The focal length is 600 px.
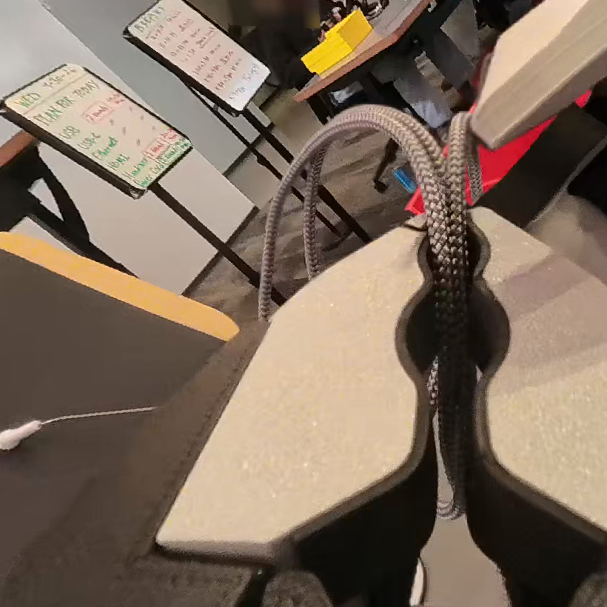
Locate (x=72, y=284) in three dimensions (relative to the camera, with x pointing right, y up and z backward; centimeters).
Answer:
(-13.9, 1.6, -43.4)

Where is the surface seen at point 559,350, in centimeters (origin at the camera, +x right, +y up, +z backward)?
(3.8, -0.7, -8.2)

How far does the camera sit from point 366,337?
0.092 metres

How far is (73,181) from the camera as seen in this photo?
4551 mm

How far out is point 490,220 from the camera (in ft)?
0.373

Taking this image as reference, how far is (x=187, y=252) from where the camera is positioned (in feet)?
16.121

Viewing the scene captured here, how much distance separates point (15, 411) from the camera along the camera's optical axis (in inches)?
15.20

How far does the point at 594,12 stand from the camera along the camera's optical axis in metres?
0.085

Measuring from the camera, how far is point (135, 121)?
5.089 feet

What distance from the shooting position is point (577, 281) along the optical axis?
9.4 centimetres

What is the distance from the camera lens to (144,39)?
1600 millimetres

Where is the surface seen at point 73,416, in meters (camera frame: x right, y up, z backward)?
(-0.118, -0.059, -0.378)
